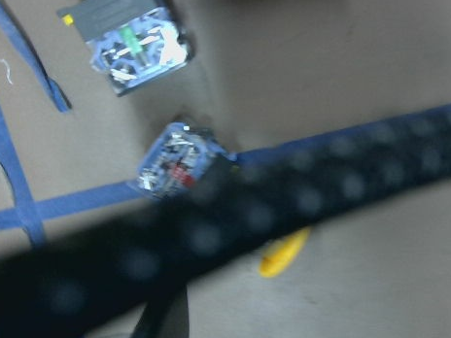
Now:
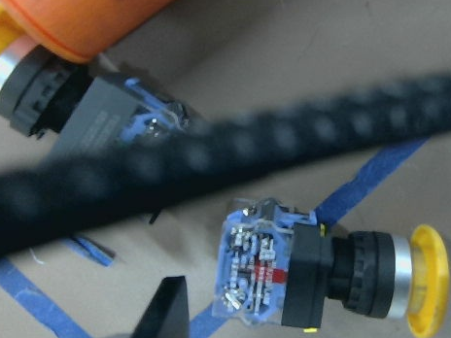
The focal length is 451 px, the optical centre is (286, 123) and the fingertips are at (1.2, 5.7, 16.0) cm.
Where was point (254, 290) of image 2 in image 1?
[165, 182]
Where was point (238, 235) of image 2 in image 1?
[175, 139]
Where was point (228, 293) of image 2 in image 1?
[146, 175]
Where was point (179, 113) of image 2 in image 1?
[178, 32]
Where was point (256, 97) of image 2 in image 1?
[238, 52]
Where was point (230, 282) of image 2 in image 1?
[152, 167]
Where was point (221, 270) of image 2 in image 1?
[148, 158]
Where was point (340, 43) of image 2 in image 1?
[317, 48]
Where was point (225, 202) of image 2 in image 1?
[175, 114]
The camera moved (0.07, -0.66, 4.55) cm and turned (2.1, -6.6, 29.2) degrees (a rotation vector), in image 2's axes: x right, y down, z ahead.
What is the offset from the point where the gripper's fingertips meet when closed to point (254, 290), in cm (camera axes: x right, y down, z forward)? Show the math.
Match in image 1: (165, 182)
Lens distortion: small
With the camera's turn undone = (165, 182) rotated by (-2.1, 6.6, -29.2) degrees = (264, 235)
Parallax in y = 235 - 290 = -55 px
Pixels from centre = 235 - 123 = 112 px
Depth = (focal length · move down - pixels from centre · move ahead) / parallax = (451 · (-0.66) - 112 · 4.55) / (-55) = (-297.66 - 509.6) / (-55) = -807.26 / (-55) = 14.7 cm
Right of the camera = (x - centre x) · depth / focal length = (254 - 286) · 14.7 / 451 = -1.0 cm
Down from the camera = (y - centre y) · depth / focal length = (290 - 123) · 14.7 / 451 = 5.4 cm
From the fingertips = (right, down, depth) - fingertips = (-1.0, 5.4, 14.7) - (1.2, 5.7, 16.0) = (-2.2, -0.3, -1.3) cm
Between the fingers? maybe
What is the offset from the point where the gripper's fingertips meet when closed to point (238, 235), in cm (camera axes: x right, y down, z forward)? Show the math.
Match in image 1: (175, 139)
Lens distortion: small
With the camera's turn undone = (175, 139) rotated by (-2.1, 6.6, -29.2) degrees = (252, 193)
Parallax in y = 193 - 235 = -42 px
Pixels from centre = 193 - 123 = 70 px
Depth = (focal length · move down - pixels from centre · move ahead) / parallax = (451 · (-0.66) - 70 · 4.55) / (-42) = (-297.66 - 318.5) / (-42) = -616.16 / (-42) = 14.7 cm
Right of the camera = (x - centre x) · depth / focal length = (238 - 286) · 14.7 / 451 = -1.6 cm
Down from the camera = (y - centre y) · depth / focal length = (235 - 123) · 14.7 / 451 = 3.7 cm
From the fingertips = (right, down, depth) - fingertips = (-1.6, 3.7, 14.7) - (1.2, 5.7, 16.0) = (-2.8, -2.0, -1.3) cm
Between the fingers? no
